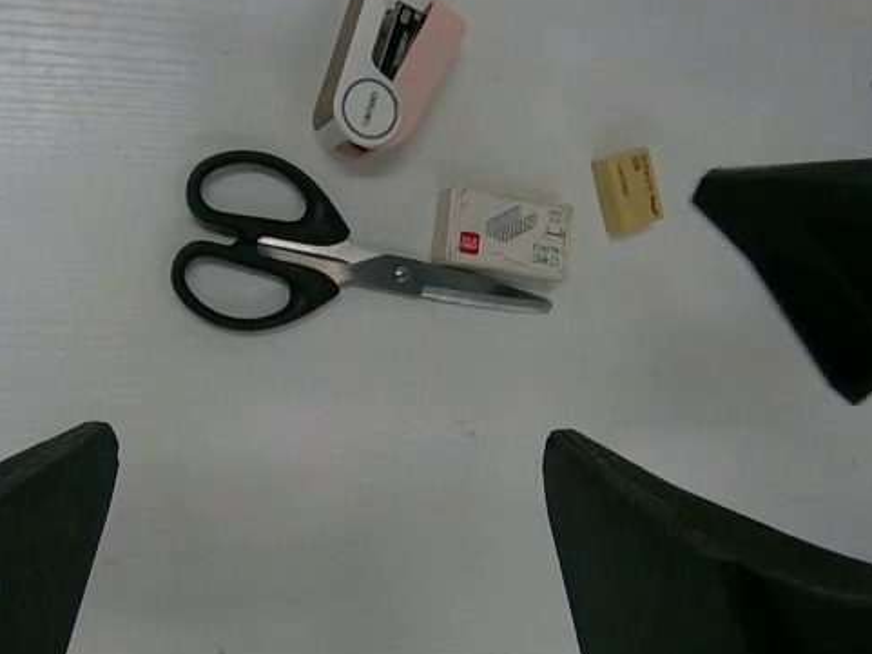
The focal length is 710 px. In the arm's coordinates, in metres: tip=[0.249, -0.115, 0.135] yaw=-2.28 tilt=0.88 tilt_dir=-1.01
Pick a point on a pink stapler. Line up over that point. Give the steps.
Pink stapler: at (390, 62)
Going straight down, the gripper lands at: (225, 387)
Error right in the picture ≈ 0.054 m
Error up in the picture ≈ 0.118 m
Picture right, in the arm's axes = (cos(yaw), sin(yaw)) = (cos(-2.28), sin(-2.28)) = (-0.651, -0.759)
Picture up, in the arm's axes = (-sin(yaw), cos(yaw)) = (0.759, -0.651)
Move = error right × picture right + error up × picture up = 0.054 × (-0.651, -0.759) + 0.118 × (0.759, -0.651) = (0.054, -0.118) m
Target = tip + move = (0.249, -0.115) + (0.054, -0.118) = (0.303, -0.233) m
Distance to move = √(0.054² + (-0.118)²) = 0.130 m
Lined up before the move (within 0.02 m)? 0.130 ≥ 0.02, so no
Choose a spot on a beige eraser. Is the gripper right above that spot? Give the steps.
Beige eraser: at (626, 198)
Going straight down, the gripper lands at: (225, 387)
Error right in the picture ≈ 0.165 m
Error up in the picture ≈ 0.078 m
Picture right, in the arm's axes = (cos(yaw), sin(yaw)) = (cos(-2.28), sin(-2.28)) = (-0.651, -0.759)
Picture up, in the arm's axes = (-sin(yaw), cos(yaw)) = (0.759, -0.651)
Move = error right × picture right + error up × picture up = 0.165 × (-0.651, -0.759) + 0.078 × (0.759, -0.651) = (-0.048, -0.176) m
Target = tip + move = (0.249, -0.115) + (-0.048, -0.176) = (0.201, -0.291) m
Distance to move = √((-0.048)² + (-0.176)²) = 0.182 m
Lined up (within 0.02 m)? 0.182 ≥ 0.02, so no
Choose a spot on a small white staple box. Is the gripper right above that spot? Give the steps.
Small white staple box: at (506, 232)
Going straight down, the gripper lands at: (225, 387)
Error right in the picture ≈ 0.106 m
Error up in the picture ≈ 0.061 m
Picture right, in the arm's axes = (cos(yaw), sin(yaw)) = (cos(-2.28), sin(-2.28)) = (-0.651, -0.759)
Picture up, in the arm's axes = (-sin(yaw), cos(yaw)) = (0.759, -0.651)
Move = error right × picture right + error up × picture up = 0.106 × (-0.651, -0.759) + 0.061 × (0.759, -0.651) = (-0.023, -0.120) m
Target = tip + move = (0.249, -0.115) + (-0.023, -0.120) = (0.226, -0.235) m
Distance to move = √((-0.023)² + (-0.120)²) = 0.122 m
Lined up (within 0.02 m)? 0.122 ≥ 0.02, so no
